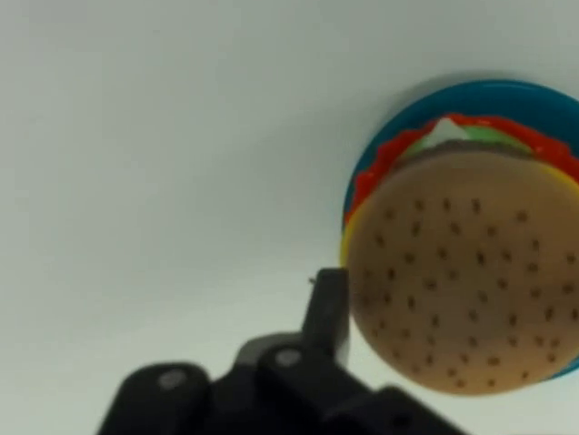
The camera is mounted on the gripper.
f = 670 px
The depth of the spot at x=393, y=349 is 16.4 centimetres.
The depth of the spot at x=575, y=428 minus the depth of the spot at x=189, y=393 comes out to 10.6 centimetres.
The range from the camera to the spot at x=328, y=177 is 22.7 centimetres.
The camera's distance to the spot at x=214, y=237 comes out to 24.6 centimetres.
